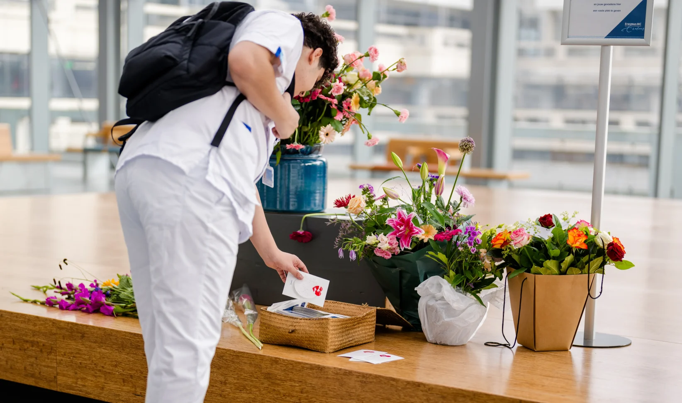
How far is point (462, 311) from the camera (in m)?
3.932
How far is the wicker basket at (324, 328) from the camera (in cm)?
388.7
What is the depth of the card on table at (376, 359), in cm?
368.0
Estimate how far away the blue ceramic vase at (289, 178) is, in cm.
479.7
